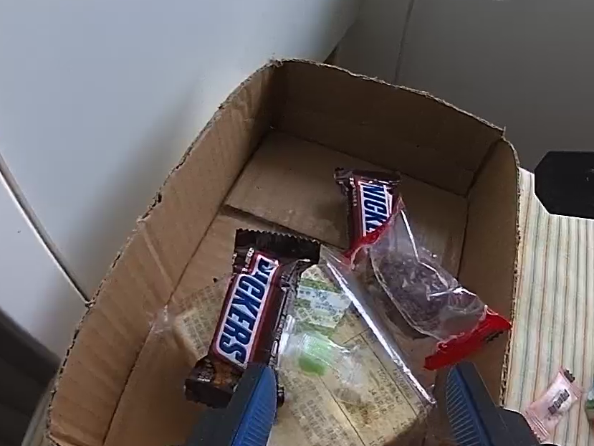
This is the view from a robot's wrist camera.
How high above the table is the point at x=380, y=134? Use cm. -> 2.5
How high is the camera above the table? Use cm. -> 22.4
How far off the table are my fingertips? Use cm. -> 9.7
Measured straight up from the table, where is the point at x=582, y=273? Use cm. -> 0.0
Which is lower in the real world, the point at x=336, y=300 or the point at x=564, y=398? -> point at x=564, y=398
